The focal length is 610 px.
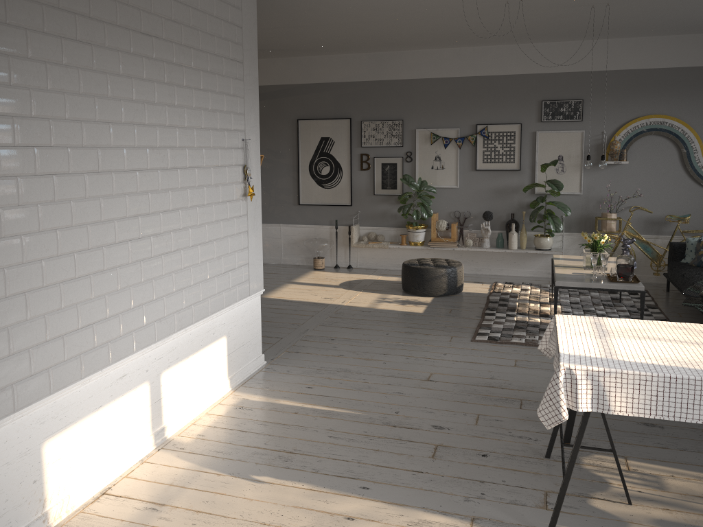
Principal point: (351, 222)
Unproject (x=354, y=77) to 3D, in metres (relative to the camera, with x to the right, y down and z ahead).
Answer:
(0.04, -2.00, 8.43)

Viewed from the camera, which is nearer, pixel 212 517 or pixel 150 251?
pixel 212 517

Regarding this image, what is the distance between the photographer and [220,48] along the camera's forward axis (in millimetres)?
3964

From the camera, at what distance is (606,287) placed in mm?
5204

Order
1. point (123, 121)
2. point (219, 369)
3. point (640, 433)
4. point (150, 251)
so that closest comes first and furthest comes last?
point (123, 121)
point (150, 251)
point (640, 433)
point (219, 369)

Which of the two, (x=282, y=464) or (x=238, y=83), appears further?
(x=238, y=83)

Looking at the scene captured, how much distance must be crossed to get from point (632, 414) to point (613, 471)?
0.94 meters

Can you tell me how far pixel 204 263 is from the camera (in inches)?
152

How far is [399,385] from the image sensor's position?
4303 millimetres

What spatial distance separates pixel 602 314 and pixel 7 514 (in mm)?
5299

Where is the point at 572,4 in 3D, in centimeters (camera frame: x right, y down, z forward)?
(206, -203, 566)

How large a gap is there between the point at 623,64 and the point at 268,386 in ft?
19.3

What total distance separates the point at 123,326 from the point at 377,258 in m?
5.71

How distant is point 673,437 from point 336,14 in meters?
4.60

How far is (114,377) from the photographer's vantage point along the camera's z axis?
3.10m

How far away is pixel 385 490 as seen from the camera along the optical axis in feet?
9.73

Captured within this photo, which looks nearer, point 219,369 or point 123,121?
point 123,121

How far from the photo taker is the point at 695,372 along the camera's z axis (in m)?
2.36

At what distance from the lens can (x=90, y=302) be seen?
9.45 ft

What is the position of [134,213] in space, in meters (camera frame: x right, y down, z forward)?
(-1.13, -0.05, 3.18)

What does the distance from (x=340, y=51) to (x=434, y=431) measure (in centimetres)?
587

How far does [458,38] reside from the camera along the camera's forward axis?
7.29 metres

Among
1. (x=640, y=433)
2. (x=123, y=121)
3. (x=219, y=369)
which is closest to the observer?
(x=123, y=121)
